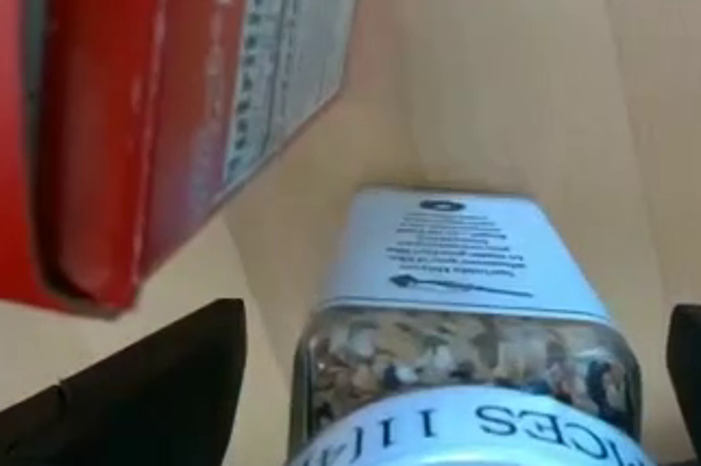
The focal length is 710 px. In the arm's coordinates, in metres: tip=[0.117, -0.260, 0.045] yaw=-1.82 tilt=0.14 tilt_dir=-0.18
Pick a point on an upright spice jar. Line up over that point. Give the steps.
Upright spice jar: pixel (451, 366)
Where the gripper would land: (454, 332)
Error right in the picture ≈ -0.003 m
Error up in the picture ≈ 0.008 m, ignoring height (the point only appears below the landing spot because of the viewpoint)
Picture right, in the arm's axes = (cos(yaw), sin(yaw)) = (cos(-1.82), sin(-1.82)) = (-0.247, -0.969)
Picture up, in the arm's axes = (-sin(yaw), cos(yaw)) = (0.969, -0.247)
Move = error right · picture right + error up · picture up = -0.003 · (-0.247, -0.969) + 0.008 · (0.969, -0.247) = (0.008, 0.001) m
Goal = tip + move = (0.117, -0.260) + (0.008, 0.001) = (0.125, -0.259) m
Length of the move = √(0.008² + 0.001²) = 0.008 m
Already lined up (within 0.02 m)? 0.008 < 0.02, so yes
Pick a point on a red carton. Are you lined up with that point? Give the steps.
Red carton: pixel (14, 29)
Where the gripper would land: (454, 332)
Error right in the picture ≈ -0.027 m
Error up in the picture ≈ 0.043 m
Picture right, in the arm's axes = (cos(yaw), sin(yaw)) = (cos(-1.82), sin(-1.82)) = (-0.247, -0.969)
Picture up, in the arm's axes = (-sin(yaw), cos(yaw)) = (0.969, -0.247)
Move = error right · picture right + error up · picture up = -0.027 · (-0.247, -0.969) + 0.043 · (0.969, -0.247) = (0.048, 0.016) m
Goal = tip + move = (0.117, -0.260) + (0.048, 0.016) = (0.165, -0.244) m
Length of the move = √(0.048² + 0.016²) = 0.051 m
Lined up (within 0.02 m)? 0.051 ≥ 0.02, so no
